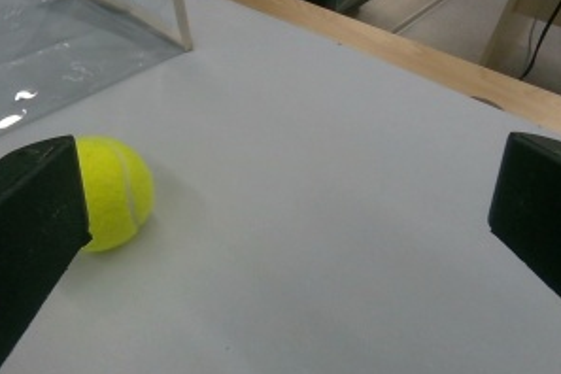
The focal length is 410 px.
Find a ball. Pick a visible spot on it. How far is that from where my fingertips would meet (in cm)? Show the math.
Where the fingertips would meet: pixel (290, 180), depth ≈ 11.2 cm
Ball: pixel (116, 191), depth ≈ 21.5 cm
Ahead = object depth − fingertip depth = 21.5 − 11.2 = 10.3 cm
Right of the fingertips ≈ -8.3 cm
Down from the fingertips ≈ 1.2 cm
Total distance = √(ahead² + right² + down²) = √(10.3² + (-8.3)² + 1.2²) = 13.3 cm
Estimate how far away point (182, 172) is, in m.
0.30
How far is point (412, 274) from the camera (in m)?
0.24
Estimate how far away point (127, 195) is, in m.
0.22
